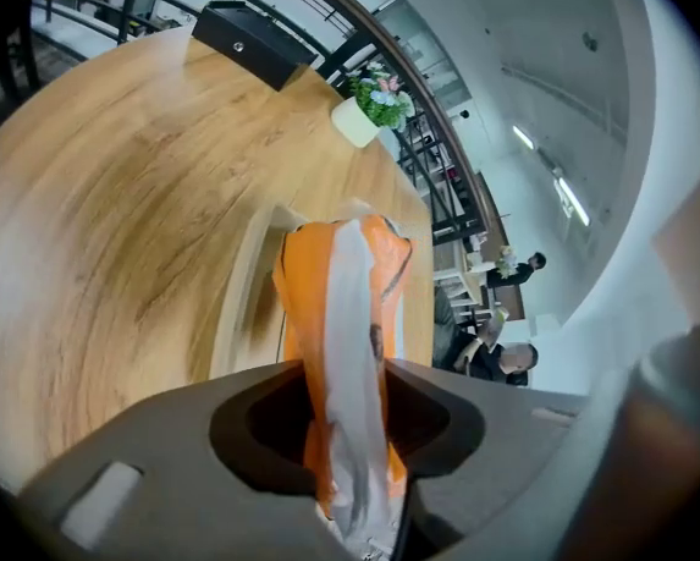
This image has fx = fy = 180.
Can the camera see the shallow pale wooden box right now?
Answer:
Yes
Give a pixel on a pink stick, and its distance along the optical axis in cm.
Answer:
This photo doesn't show any pink stick.
